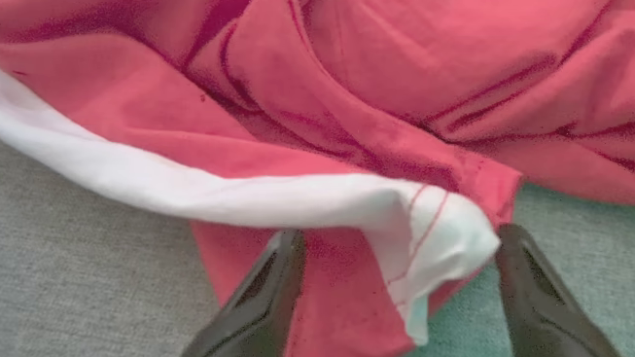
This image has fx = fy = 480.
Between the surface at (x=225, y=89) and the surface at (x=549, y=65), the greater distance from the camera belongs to the surface at (x=225, y=89).
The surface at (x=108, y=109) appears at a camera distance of 14.8 cm.
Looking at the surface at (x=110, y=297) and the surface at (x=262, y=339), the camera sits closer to the surface at (x=262, y=339).
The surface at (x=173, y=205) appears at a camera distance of 11.8 cm.
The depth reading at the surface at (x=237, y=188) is 11.6 cm.
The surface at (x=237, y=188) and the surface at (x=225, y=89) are 5.1 cm apart.
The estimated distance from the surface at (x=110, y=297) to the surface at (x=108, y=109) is 5.3 cm.
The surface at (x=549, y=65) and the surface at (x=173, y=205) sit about 10.5 cm from each other.
